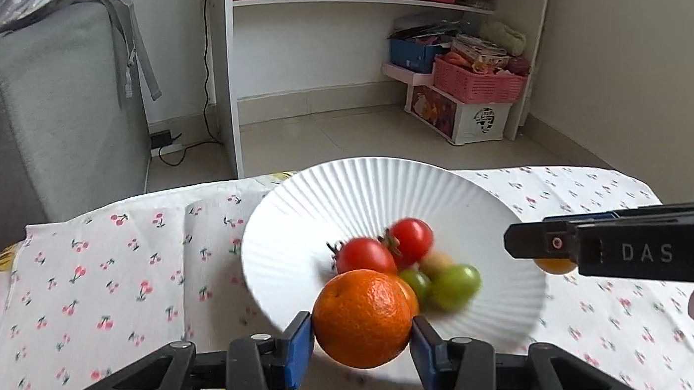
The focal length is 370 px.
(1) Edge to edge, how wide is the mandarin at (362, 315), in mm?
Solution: roughly 38 millimetres
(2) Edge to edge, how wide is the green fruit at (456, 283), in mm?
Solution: roughly 34 millimetres
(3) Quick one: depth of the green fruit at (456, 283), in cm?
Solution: Its depth is about 23 centimetres.
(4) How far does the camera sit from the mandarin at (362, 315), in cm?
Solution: I'd estimate 13 centimetres.
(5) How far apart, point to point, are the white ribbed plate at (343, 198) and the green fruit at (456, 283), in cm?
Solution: Approximately 12 centimetres.
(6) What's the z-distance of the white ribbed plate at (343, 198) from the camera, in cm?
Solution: I'd estimate 30 centimetres.
